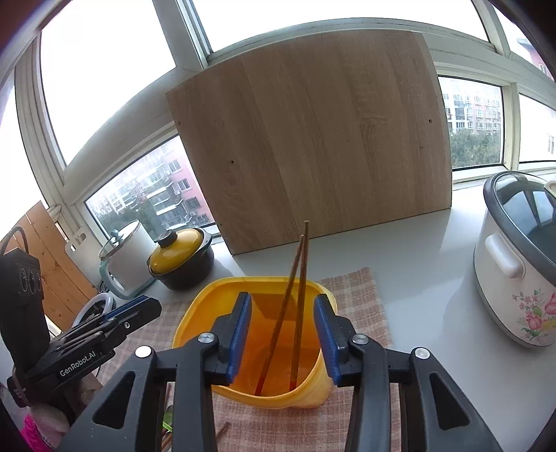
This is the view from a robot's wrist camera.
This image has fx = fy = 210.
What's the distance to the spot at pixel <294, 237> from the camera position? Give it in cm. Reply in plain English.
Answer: The distance from the camera to the spot at pixel <294, 237> is 47.2cm.
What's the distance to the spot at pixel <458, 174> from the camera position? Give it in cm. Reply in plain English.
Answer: The distance from the camera to the spot at pixel <458, 174> is 44.7cm.
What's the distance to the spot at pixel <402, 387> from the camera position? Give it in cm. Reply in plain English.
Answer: The distance from the camera to the spot at pixel <402, 387> is 6.1cm.
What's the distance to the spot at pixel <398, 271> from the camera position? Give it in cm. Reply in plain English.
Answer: The distance from the camera to the spot at pixel <398, 271> is 32.4cm.
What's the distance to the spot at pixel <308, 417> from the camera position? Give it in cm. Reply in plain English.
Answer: The distance from the camera to the spot at pixel <308, 417> is 19.4cm.
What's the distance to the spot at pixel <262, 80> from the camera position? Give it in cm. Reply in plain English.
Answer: The distance from the camera to the spot at pixel <262, 80> is 30.4cm.
